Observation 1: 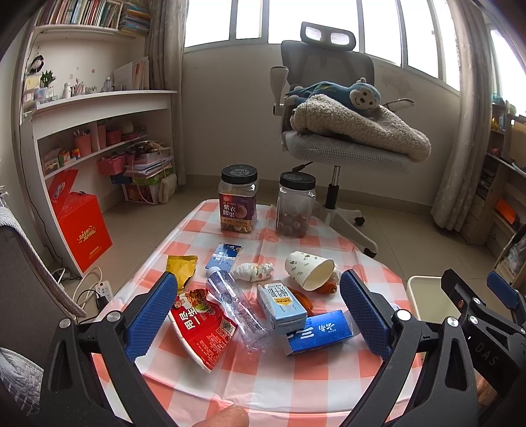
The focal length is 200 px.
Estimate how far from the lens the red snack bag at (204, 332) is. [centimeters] 26.4 centimeters
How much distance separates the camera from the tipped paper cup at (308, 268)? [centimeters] 35.6 centimeters
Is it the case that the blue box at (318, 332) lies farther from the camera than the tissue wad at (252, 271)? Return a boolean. false
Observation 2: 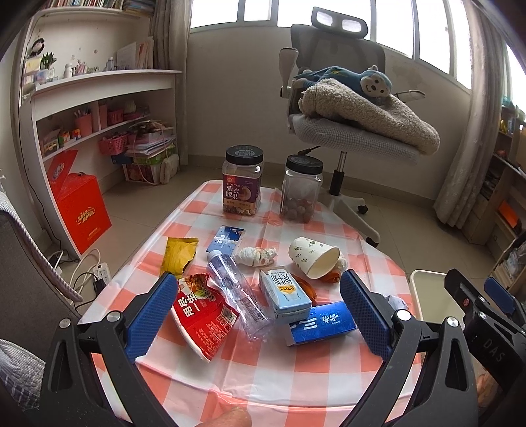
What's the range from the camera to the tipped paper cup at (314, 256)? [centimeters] 34.4 centimeters
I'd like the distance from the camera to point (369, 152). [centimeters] 51.4 centimeters
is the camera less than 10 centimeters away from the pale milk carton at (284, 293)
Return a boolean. false
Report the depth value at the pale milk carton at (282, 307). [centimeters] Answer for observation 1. 28.4 centimeters
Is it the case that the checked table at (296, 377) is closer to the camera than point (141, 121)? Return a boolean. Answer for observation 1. true
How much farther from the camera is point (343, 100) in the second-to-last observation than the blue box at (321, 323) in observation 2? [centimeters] 30.9 centimeters
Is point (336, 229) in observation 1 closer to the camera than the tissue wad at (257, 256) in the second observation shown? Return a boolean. false
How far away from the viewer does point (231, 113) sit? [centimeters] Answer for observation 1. 123.4 centimeters
